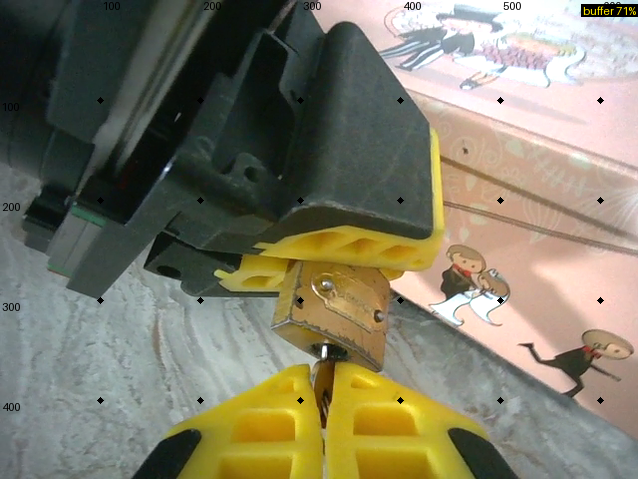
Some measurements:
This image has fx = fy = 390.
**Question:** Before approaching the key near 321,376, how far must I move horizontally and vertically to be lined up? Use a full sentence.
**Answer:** To aim the arm at the key near 321,376, jog it 1 mm left and 9 mm up.

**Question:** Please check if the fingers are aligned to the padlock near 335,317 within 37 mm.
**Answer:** Yes.

